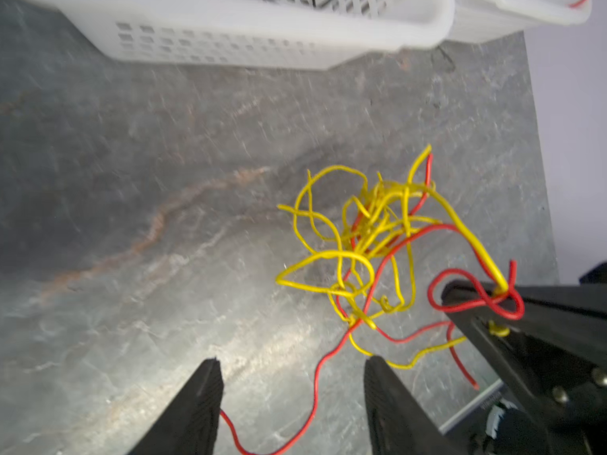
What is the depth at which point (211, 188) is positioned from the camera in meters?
0.209

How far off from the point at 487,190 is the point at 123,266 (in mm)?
445

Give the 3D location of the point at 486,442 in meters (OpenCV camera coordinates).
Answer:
(0.221, 0.244, 0.345)

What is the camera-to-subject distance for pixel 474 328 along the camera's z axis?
15.2 centimetres

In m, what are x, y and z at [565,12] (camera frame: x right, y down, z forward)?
(0.263, -0.204, 0.283)

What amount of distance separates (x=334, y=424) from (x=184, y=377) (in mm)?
147

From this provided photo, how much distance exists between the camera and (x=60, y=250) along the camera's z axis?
0.533 ft

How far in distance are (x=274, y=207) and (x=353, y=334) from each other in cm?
14.2

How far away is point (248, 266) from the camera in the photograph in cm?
22.1

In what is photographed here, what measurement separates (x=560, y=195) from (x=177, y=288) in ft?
2.012

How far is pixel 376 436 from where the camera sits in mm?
71

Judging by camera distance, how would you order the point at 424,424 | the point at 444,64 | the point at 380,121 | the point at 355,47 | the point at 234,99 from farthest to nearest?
1. the point at 444,64
2. the point at 380,121
3. the point at 234,99
4. the point at 355,47
5. the point at 424,424

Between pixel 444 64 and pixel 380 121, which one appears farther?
pixel 444 64

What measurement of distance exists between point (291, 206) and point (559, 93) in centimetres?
52.2

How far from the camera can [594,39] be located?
439 mm

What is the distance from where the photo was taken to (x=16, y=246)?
15.2cm

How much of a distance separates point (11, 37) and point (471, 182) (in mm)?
464

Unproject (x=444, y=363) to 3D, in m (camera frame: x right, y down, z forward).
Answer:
(0.166, 0.150, 0.333)

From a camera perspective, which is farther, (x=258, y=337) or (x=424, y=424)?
(x=258, y=337)

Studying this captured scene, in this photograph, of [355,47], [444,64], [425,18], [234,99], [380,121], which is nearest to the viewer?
[355,47]

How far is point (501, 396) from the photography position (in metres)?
0.376

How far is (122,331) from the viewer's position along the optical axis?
177 millimetres
